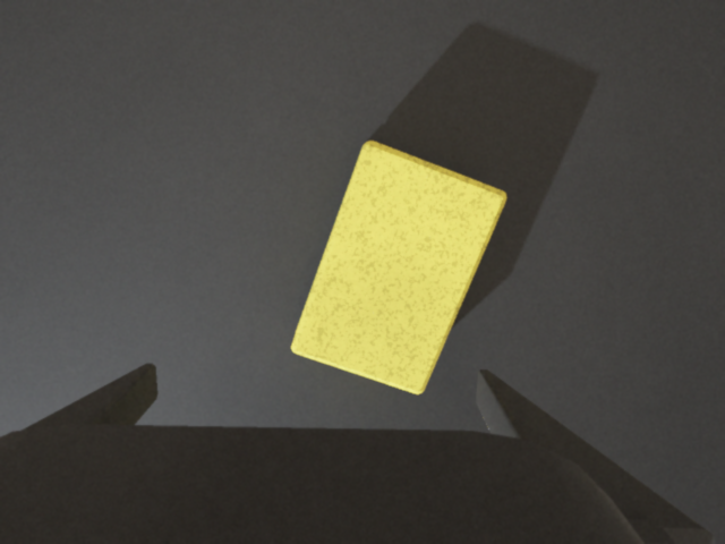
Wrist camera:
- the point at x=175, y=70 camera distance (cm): 20.5
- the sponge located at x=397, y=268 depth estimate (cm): 19.3
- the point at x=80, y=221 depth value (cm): 21.8
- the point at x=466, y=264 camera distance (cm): 19.3
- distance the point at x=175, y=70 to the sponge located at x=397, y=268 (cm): 12.0
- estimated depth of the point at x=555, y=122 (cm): 21.2
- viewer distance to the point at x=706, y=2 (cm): 20.3
